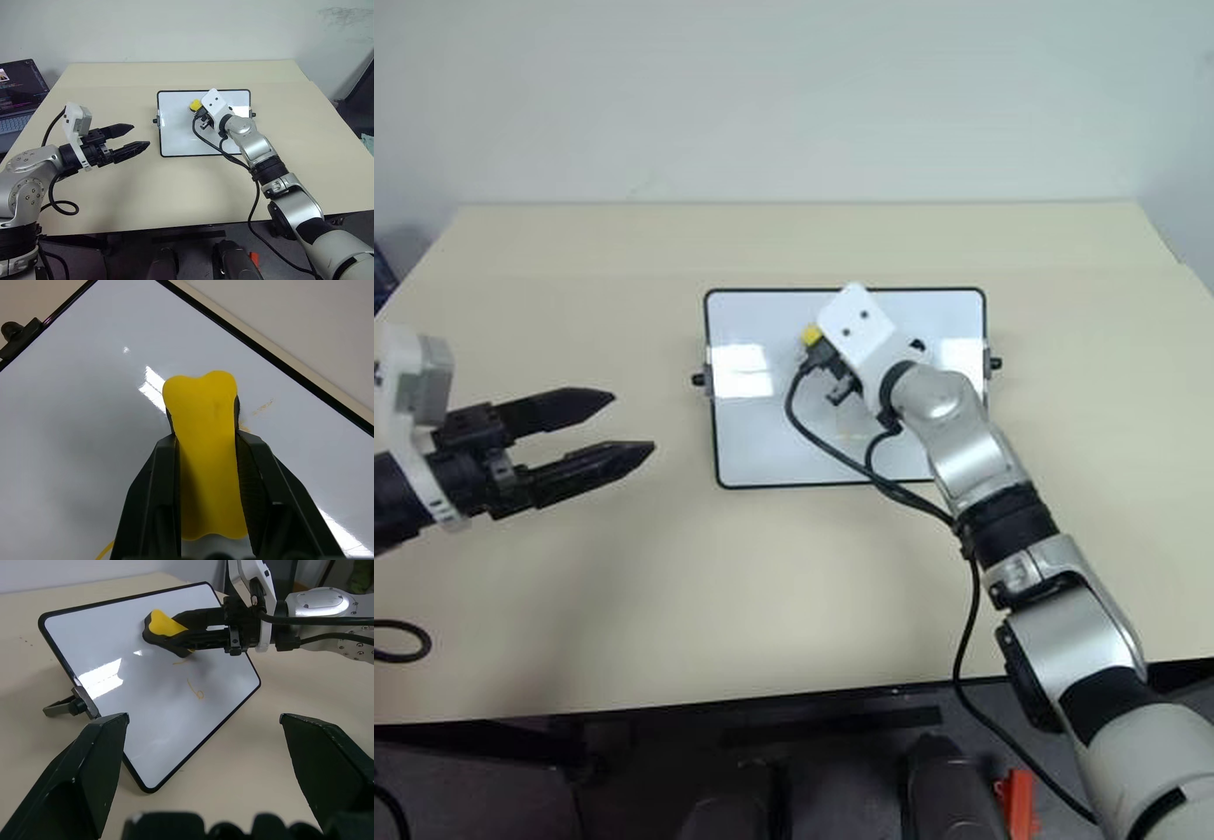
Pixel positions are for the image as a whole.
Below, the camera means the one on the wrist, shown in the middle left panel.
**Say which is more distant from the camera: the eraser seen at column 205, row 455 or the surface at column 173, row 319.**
The surface at column 173, row 319, by depth.

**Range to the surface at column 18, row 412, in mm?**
That's 129 millimeters.

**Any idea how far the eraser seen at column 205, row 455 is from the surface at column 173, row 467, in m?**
It's about 0.024 meters.

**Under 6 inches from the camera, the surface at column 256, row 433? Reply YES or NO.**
YES

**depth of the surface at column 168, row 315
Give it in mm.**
The camera is 131 millimeters from the surface at column 168, row 315.

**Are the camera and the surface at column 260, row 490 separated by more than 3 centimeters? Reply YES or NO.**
YES

